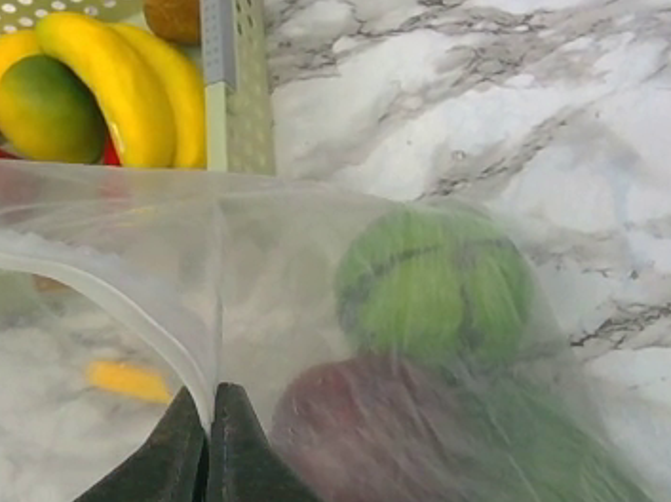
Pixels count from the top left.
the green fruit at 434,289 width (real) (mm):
90
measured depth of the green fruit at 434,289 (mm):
344
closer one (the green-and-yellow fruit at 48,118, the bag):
bag
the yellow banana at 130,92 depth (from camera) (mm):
406
